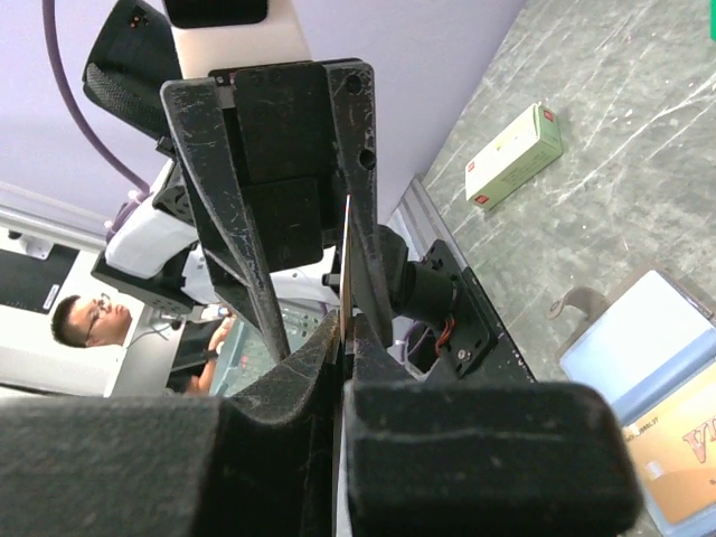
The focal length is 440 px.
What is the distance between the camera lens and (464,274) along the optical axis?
512 mm

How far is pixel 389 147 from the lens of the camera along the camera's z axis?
0.707 m

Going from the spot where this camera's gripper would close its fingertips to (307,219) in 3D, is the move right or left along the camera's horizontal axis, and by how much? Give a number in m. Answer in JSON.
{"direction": "left", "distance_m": 0.026}

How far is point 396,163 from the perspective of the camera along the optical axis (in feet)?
2.389

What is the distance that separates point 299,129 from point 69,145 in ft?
2.117

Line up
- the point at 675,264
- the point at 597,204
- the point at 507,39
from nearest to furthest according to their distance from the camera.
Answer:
1. the point at 675,264
2. the point at 597,204
3. the point at 507,39

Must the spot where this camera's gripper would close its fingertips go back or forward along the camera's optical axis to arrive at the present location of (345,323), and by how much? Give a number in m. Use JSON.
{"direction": "back", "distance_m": 0.024}

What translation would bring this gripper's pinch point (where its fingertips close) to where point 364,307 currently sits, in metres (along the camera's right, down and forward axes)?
(0.002, 0.002, 0.049)

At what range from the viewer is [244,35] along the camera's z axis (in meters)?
0.189

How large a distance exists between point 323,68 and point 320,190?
2.13 inches

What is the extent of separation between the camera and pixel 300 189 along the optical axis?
0.675ft

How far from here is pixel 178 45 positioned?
0.608 ft

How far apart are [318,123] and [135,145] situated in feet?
2.004

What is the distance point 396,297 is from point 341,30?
39.3cm

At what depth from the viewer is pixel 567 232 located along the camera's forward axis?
15.37 inches

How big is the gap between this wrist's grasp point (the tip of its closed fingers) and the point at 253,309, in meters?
0.069

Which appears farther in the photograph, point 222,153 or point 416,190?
point 416,190

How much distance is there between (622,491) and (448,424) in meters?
0.012

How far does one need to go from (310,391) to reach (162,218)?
371 millimetres

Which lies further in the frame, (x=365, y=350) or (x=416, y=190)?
(x=416, y=190)

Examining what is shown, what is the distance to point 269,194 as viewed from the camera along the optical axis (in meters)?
0.201

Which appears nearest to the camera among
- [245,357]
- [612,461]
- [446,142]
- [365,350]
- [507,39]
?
[612,461]

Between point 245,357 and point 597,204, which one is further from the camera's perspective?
point 245,357

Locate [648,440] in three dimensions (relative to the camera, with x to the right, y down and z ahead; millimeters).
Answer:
(168, 105, 260)

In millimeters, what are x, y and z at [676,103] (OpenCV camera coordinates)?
(234, -122, 329)

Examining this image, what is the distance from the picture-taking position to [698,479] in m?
0.232

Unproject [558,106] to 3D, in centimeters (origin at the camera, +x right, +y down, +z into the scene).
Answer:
(20.1, -16.6, 45.6)
